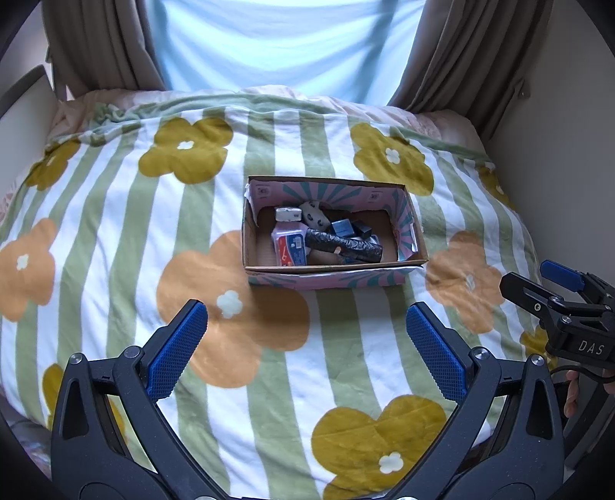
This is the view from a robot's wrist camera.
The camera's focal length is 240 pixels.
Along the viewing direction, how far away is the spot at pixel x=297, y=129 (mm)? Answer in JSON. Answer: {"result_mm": 617}
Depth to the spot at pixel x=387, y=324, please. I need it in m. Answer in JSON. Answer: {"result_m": 0.421}
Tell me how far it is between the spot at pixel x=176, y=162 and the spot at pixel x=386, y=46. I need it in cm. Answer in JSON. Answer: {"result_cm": 96.3}
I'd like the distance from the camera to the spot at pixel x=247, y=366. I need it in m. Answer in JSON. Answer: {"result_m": 0.336}
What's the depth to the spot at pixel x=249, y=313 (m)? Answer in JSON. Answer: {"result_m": 0.390}
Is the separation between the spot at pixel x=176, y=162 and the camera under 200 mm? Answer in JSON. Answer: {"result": false}
